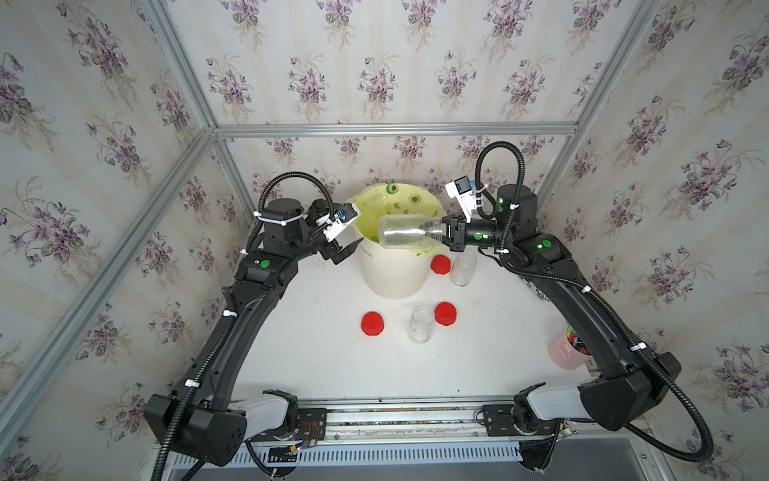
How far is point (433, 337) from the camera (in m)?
0.899
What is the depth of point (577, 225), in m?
1.026
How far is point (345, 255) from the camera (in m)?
0.639
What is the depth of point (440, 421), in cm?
76.3
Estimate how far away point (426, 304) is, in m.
0.962
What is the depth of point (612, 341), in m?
0.423
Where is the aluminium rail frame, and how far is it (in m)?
(419, 429), 0.742 m
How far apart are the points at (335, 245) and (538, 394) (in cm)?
53.4
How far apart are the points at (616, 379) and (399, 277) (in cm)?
54.1
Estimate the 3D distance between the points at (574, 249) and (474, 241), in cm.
68.0
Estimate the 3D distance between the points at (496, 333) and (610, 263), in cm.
39.7
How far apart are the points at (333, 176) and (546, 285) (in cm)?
87.0
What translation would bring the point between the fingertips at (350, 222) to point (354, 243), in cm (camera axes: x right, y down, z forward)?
1.6, 5.1, -5.6
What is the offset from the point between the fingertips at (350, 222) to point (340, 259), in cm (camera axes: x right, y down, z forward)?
-1.7, 8.5, -5.1
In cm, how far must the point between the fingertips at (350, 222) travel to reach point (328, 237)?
10.5
